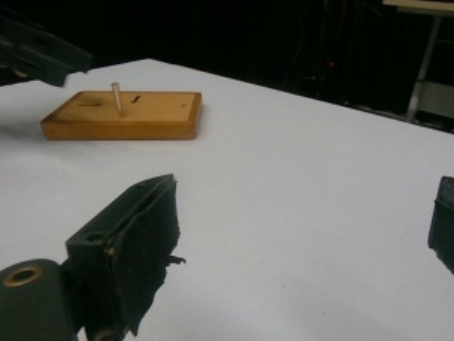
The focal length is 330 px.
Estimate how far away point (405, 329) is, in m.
0.192
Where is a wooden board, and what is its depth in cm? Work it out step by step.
Location: (160, 114)
Endpoints: (50, 115), (199, 115)
Size in the image = 199 - 50 = 149 px
Physical size ≈ 17.4 cm
Distance from the camera = focal length * physical size / size in the image = 330 * 17.4 / 149 = 38.5 cm
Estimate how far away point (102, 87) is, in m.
0.530
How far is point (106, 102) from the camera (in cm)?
42.0
